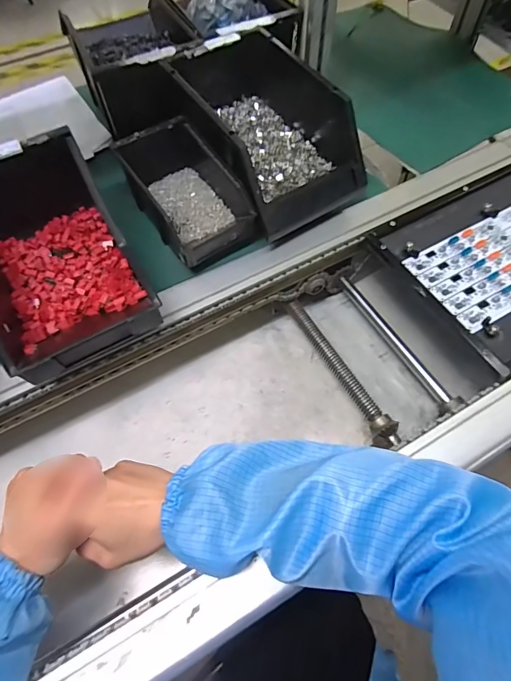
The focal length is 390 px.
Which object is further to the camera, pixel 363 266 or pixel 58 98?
pixel 58 98

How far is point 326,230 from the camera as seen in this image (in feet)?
1.675

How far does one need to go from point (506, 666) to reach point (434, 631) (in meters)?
0.050

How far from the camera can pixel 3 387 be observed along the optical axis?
1.354 ft

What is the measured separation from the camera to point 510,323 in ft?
1.438

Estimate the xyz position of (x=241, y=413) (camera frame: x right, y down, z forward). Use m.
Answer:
(-0.018, 0.095, 0.512)

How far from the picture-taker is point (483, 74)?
2.221 feet

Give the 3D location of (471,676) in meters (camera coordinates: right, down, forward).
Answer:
(0.108, 0.168, 0.200)

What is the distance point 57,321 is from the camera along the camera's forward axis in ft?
1.442

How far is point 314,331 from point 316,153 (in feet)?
0.799

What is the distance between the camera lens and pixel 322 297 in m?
0.594

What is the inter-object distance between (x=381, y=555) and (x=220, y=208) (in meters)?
0.427

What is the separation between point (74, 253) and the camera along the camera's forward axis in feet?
1.586

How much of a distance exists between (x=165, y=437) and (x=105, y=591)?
0.555 feet

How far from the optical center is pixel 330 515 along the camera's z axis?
28.0cm

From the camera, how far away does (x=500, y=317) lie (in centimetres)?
44.2

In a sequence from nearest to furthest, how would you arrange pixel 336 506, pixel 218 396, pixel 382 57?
1. pixel 336 506
2. pixel 218 396
3. pixel 382 57

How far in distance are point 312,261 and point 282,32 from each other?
0.345 m

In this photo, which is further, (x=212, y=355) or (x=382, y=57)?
(x=382, y=57)

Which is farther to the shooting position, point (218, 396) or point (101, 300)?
point (218, 396)

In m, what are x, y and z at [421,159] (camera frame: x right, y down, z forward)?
(0.260, -0.284, 0.608)

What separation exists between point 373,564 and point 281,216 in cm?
36.2

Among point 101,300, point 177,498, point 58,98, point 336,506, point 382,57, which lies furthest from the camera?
point 382,57
